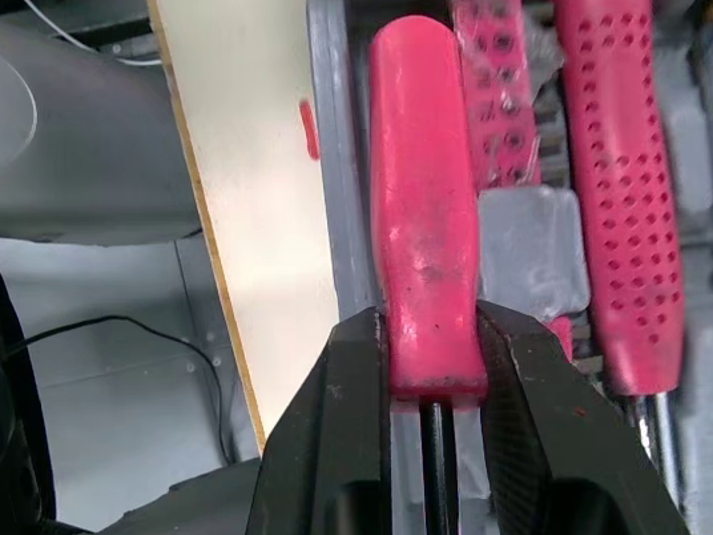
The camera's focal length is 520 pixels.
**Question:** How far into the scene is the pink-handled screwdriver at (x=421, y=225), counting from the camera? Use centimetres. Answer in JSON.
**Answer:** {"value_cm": 9.1}

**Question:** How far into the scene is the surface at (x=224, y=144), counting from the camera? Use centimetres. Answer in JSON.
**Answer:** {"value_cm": 14.4}

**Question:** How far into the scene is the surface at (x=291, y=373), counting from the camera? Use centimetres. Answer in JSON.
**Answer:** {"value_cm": 14.2}

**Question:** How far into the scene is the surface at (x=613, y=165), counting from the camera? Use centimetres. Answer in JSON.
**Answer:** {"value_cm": 11.5}

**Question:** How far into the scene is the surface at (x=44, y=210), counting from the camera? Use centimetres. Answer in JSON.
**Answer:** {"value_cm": 22.9}

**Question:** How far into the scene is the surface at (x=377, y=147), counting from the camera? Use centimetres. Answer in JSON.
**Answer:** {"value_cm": 10.0}

